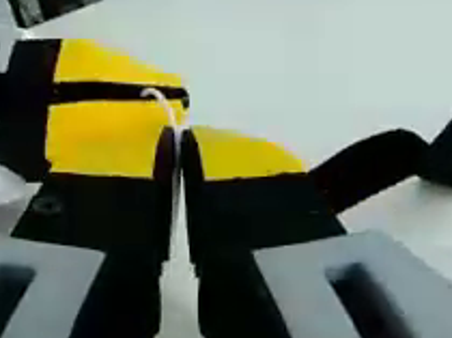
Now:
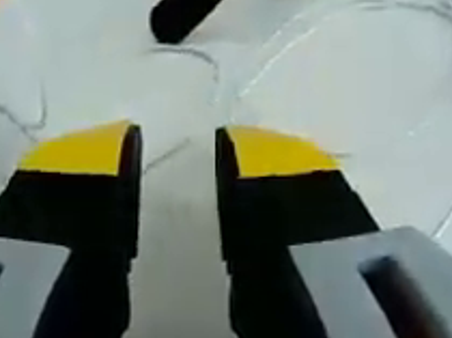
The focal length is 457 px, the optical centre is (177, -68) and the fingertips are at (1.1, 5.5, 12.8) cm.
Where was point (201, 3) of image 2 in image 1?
[341, 195]
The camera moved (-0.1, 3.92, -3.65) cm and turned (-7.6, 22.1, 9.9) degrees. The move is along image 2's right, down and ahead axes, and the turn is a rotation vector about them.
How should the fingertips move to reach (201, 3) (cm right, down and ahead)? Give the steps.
In image 1: (341, 195)
Lens distortion: too large to triangulate
Estimated depth ≈ 19.0 cm
Right of the camera = (x − centre x) × depth ÷ focal length = (201 − 177) × 19.0 ÷ 457 = 1.0 cm
Down from the camera = (y − centre y) × depth ÷ focal length = (3 − (-68)) × 19.0 ÷ 457 = 3.0 cm
Offset = (right, down, depth) − fingertips = (1.0, 3.0, 19.0) − (1.1, 5.5, 12.8) = (-0.1, -2.5, 6.2) cm
Between the fingers? no
